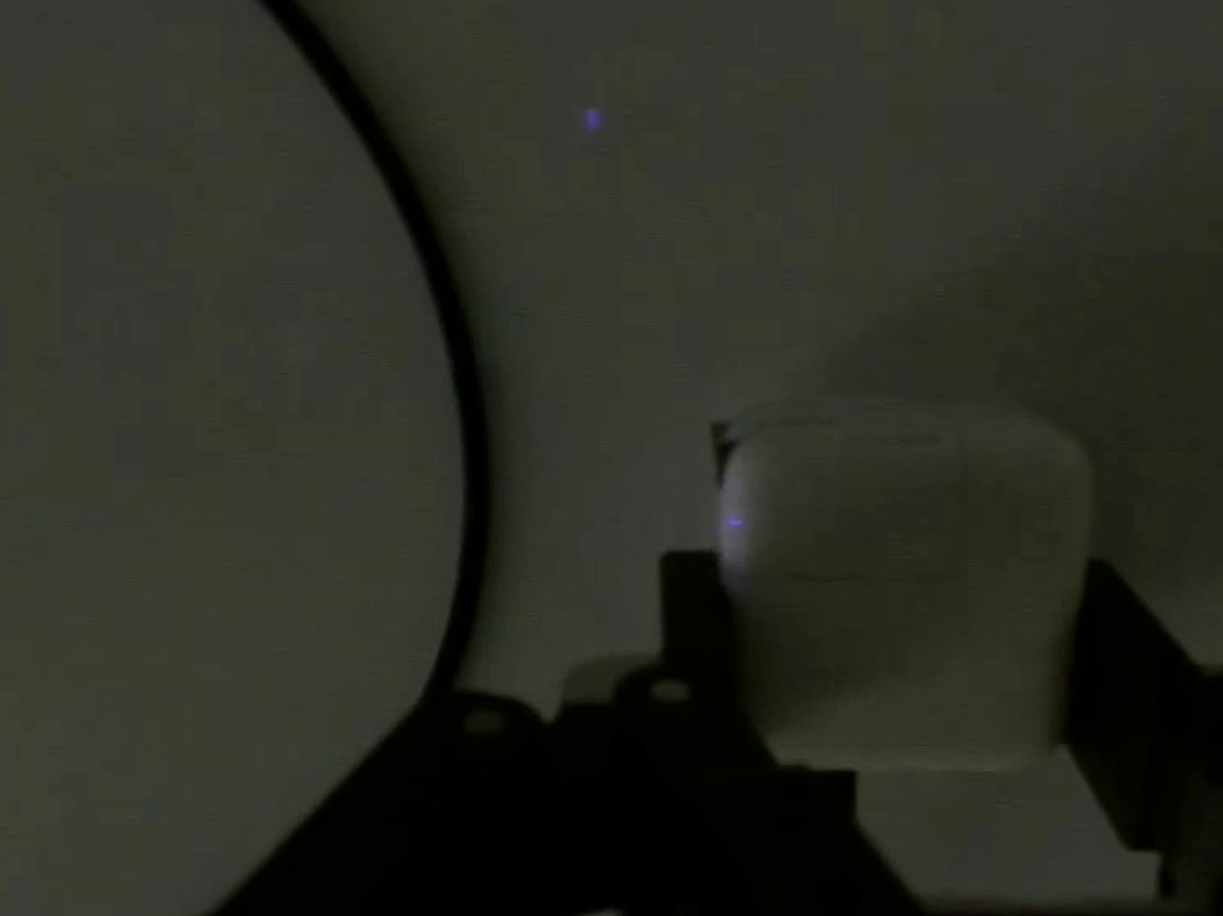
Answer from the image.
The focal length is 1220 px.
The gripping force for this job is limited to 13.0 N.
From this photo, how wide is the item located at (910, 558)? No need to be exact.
44 mm

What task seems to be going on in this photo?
A gripper seems to be grasping or about to grasp a pale, rounded block-like object.

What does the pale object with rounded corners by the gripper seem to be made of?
It looks like smooth plastic, though the dim image makes it hard to be certain.

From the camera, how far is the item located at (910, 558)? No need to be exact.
149 mm

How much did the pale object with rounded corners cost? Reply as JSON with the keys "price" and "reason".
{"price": null, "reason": "The photo can't show what the object cost."}

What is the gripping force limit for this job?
13.0 N

